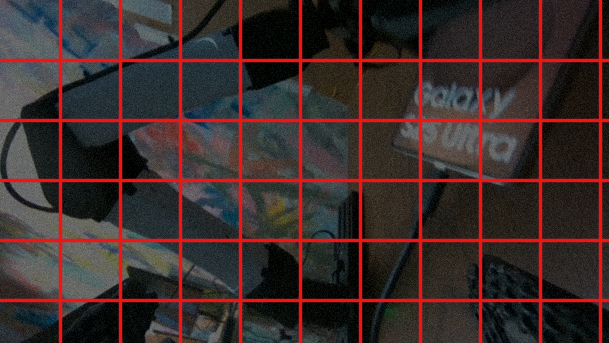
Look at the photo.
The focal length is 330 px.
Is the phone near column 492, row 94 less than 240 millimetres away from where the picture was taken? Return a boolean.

True

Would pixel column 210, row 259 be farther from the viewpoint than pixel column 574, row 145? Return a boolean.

True

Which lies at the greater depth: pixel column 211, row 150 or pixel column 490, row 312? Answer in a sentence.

Between pixel column 211, row 150 and pixel column 490, row 312, the greater distance from the camera belongs to pixel column 211, row 150.

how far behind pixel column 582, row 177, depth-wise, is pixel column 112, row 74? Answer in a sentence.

Pixel column 112, row 74 is farther from the camera than pixel column 582, row 177 by 56 millimetres.

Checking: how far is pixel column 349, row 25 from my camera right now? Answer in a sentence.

The estimated depth of pixel column 349, row 25 from the camera is 260 millimetres.

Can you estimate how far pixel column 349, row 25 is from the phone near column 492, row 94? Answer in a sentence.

As the crow flies, the phone near column 492, row 94 to pixel column 349, row 25 is 152 millimetres.

